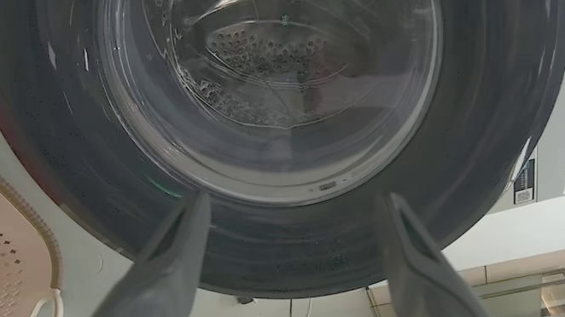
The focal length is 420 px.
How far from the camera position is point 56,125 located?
38.0 centimetres

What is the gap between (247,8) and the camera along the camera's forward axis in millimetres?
379

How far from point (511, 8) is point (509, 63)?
0.138ft

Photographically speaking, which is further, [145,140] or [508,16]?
[145,140]

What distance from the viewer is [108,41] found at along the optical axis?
1.203ft

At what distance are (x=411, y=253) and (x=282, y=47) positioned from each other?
13.38 inches

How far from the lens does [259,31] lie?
1.283 ft

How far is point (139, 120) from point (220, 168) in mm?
92

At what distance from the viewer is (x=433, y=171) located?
1.227 ft

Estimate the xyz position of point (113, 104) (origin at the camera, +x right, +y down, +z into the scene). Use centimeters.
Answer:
(-15.4, -4.9, 38.8)

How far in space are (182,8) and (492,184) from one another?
1.042 ft

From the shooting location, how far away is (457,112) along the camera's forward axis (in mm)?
350

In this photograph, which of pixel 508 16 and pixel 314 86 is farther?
pixel 314 86

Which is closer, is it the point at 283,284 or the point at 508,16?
the point at 508,16

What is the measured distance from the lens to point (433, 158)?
1.221 ft

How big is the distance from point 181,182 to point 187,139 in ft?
0.147

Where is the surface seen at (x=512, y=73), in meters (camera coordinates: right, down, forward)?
(0.182, -0.067, 0.319)

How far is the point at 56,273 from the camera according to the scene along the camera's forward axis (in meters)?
0.462

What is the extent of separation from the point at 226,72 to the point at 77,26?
0.448 ft

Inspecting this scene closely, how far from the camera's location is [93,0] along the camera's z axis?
342 mm

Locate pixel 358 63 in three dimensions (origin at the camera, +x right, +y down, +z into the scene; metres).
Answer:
(0.072, -0.090, 0.391)
